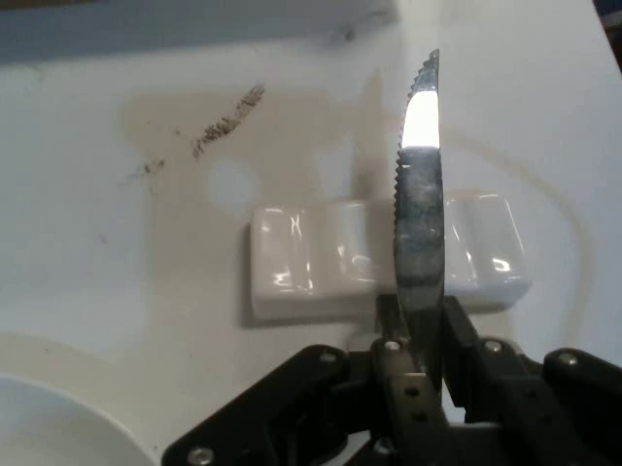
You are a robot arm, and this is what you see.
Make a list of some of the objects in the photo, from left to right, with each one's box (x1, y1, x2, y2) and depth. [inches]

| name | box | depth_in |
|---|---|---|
| white bowl | [0, 376, 156, 466] | 7.4 |
| white ceramic holder | [251, 191, 532, 319] | 8.6 |

